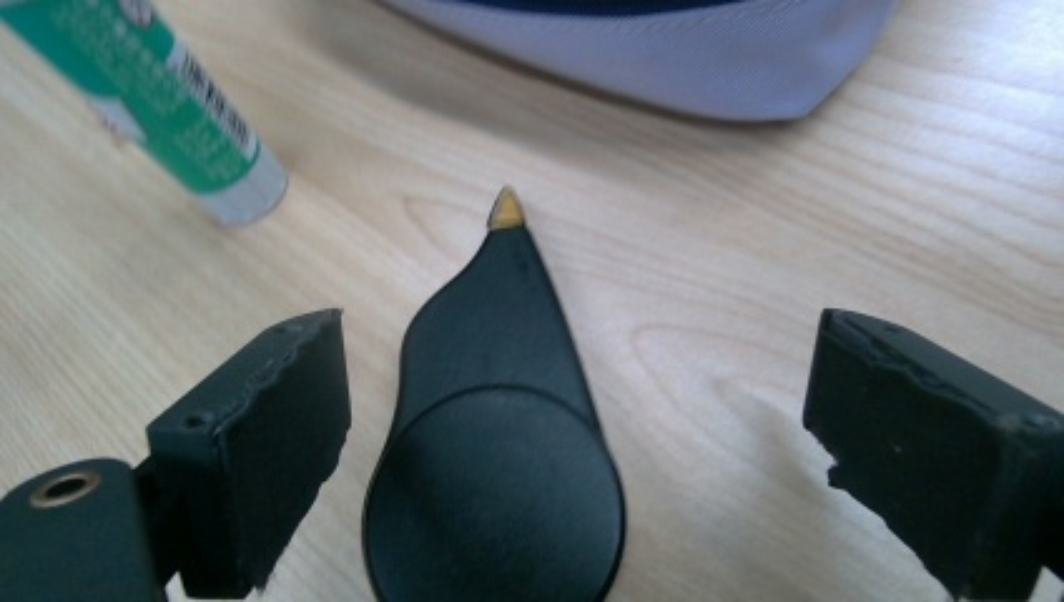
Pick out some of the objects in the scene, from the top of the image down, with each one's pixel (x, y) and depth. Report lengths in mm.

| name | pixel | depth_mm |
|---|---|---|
| green glue stick | [121, 56] | 116 |
| white fabric pouch | [736, 58] | 124 |
| black teardrop-shaped tool | [495, 477] | 112 |

